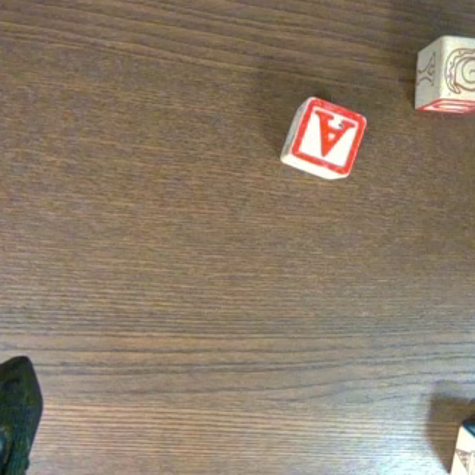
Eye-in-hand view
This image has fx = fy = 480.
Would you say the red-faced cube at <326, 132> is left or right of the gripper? Right.
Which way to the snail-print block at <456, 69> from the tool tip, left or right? Right.
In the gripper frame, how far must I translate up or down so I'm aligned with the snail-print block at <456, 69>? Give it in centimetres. 3.3 centimetres up.
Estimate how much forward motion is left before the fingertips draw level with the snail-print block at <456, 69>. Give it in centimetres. 16.8 centimetres.
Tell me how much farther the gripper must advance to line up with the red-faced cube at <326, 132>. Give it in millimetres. 146 millimetres.
